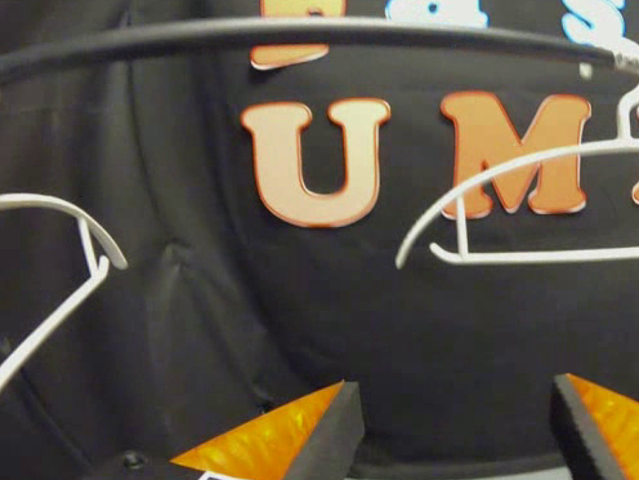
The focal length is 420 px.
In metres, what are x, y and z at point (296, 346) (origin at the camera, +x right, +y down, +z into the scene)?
(-0.078, 0.339, 1.144)

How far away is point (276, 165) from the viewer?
98.1cm

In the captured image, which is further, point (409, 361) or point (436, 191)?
point (409, 361)

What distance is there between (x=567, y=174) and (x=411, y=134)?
418mm

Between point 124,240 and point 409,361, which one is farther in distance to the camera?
point 409,361

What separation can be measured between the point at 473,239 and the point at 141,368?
89.9 centimetres

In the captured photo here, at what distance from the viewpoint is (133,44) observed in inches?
6.97

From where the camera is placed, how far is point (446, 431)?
46.58 inches

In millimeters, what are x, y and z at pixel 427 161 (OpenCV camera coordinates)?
(248, -207, 922)

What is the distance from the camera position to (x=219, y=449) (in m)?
0.10

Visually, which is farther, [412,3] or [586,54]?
[412,3]

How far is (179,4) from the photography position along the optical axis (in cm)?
89.8

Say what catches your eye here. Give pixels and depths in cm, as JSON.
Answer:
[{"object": "black rail", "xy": [299, 38], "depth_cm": 19.3}]

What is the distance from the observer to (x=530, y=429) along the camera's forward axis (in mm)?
1135

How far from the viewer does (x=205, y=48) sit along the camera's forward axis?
7.46 inches

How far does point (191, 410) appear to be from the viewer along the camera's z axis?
982mm

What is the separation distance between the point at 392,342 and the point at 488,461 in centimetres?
71.3

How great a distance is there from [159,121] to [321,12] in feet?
1.66
